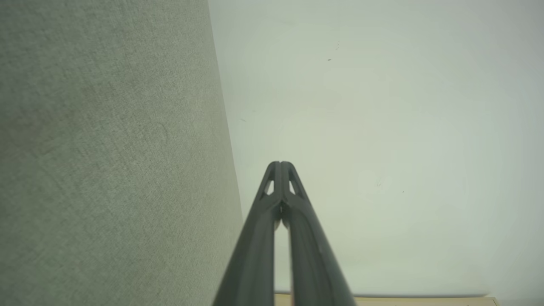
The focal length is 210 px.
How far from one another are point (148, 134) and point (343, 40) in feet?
1.670

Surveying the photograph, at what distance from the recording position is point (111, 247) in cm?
15.2

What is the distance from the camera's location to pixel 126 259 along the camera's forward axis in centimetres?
16.7

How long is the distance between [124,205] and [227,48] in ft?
1.622

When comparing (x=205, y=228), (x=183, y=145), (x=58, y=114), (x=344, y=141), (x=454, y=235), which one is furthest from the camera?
(x=454, y=235)

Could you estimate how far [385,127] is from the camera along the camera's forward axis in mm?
573

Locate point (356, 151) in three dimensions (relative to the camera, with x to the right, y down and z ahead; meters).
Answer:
(0.248, -0.028, 0.616)

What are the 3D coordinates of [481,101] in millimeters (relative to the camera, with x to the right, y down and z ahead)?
(529, -152, 502)

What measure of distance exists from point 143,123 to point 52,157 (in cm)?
7.5

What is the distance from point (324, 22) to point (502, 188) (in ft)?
2.483

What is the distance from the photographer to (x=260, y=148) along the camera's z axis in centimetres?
67.2

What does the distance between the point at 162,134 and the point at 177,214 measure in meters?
0.096

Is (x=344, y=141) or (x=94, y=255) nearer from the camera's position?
(x=94, y=255)

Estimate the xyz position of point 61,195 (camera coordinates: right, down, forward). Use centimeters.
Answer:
(-12.6, 2.1, 11.6)

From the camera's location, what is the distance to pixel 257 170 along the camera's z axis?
28.11 inches

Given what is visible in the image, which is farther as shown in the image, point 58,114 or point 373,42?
point 373,42

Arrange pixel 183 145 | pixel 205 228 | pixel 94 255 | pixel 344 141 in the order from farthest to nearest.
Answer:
1. pixel 344 141
2. pixel 205 228
3. pixel 183 145
4. pixel 94 255

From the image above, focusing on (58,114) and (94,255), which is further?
(94,255)

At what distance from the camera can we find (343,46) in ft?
1.674

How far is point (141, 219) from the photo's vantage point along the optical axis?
18.2cm

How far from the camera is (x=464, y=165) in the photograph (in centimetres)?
59.7

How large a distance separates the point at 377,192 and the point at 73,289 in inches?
28.76

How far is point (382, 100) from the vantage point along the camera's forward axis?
1.808 ft
